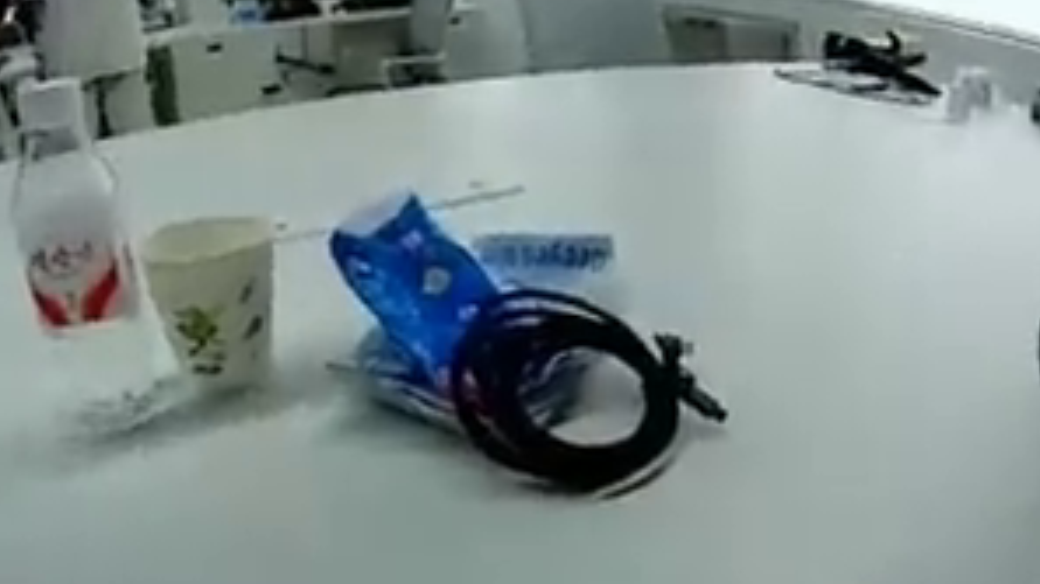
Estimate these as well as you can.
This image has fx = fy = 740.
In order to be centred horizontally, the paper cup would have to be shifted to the right.
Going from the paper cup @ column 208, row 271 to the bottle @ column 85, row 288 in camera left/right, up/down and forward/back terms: 5.2 cm to the left, 0.9 cm down and 3.2 cm back.
